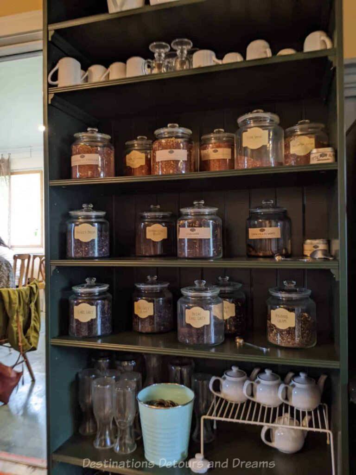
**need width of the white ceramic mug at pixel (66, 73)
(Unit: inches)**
approximately 4 inches

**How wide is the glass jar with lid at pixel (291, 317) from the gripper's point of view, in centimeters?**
approximately 14 centimeters

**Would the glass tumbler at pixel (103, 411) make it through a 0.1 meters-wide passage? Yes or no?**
yes

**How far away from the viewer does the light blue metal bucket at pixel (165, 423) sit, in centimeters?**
approximately 143 centimeters

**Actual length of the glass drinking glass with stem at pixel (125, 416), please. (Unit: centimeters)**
approximately 25 centimeters

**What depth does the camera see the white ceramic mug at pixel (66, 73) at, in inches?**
approximately 59 inches

